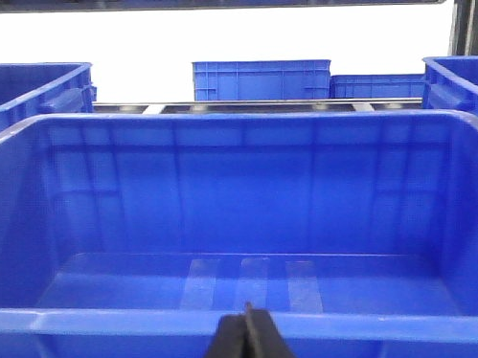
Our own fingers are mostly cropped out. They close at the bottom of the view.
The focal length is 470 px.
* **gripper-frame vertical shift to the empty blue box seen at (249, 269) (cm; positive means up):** -15.7
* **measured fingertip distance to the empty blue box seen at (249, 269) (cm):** 38.8
